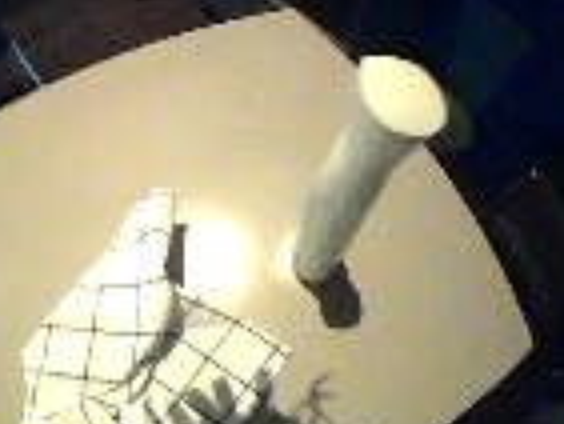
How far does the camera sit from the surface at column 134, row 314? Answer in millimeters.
I'd estimate 285 millimeters.
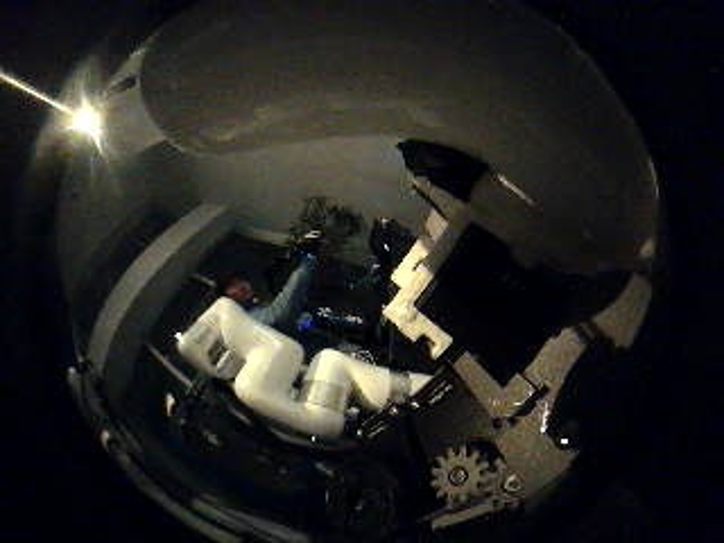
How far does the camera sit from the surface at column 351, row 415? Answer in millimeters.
I'd estimate 407 millimeters.
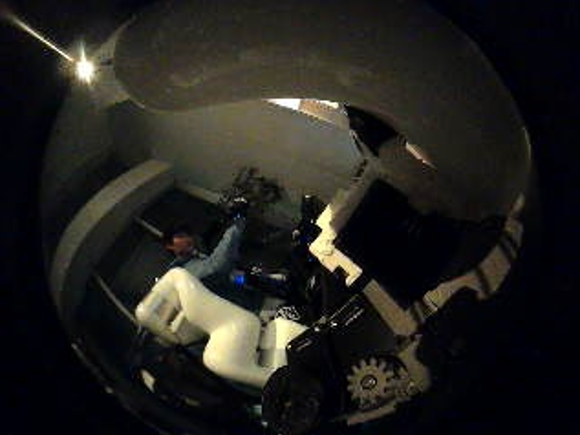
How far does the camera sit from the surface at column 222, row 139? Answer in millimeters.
I'd estimate 1791 millimeters.
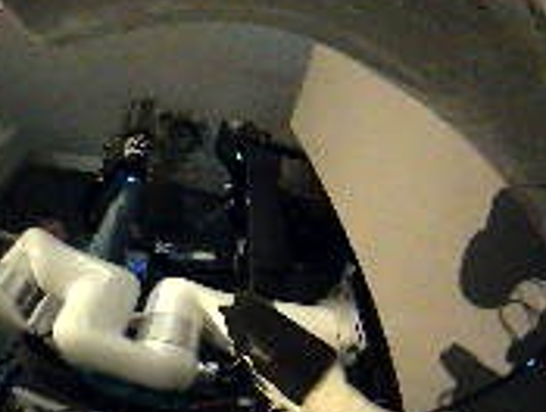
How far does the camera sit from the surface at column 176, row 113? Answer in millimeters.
I'd estimate 1965 millimeters.
